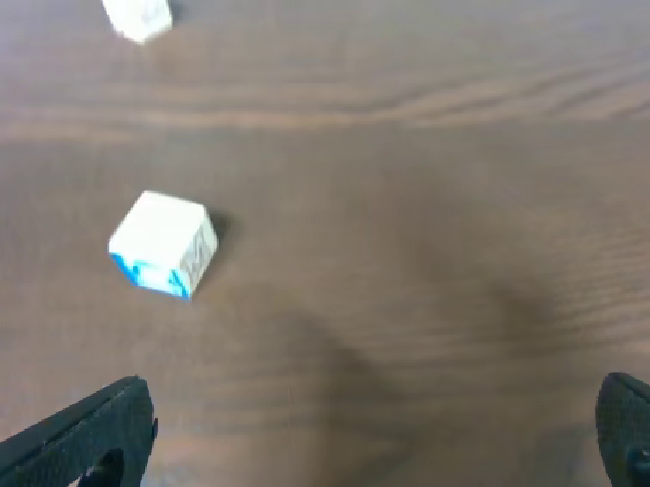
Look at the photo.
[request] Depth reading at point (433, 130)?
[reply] 275 millimetres
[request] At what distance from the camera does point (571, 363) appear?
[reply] 191 millimetres
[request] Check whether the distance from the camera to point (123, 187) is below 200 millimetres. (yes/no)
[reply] No
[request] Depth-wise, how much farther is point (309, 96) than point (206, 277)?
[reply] 73 millimetres
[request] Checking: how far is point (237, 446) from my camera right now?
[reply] 178 millimetres
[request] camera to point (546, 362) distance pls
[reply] 192 millimetres
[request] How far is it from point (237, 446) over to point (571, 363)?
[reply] 144 millimetres
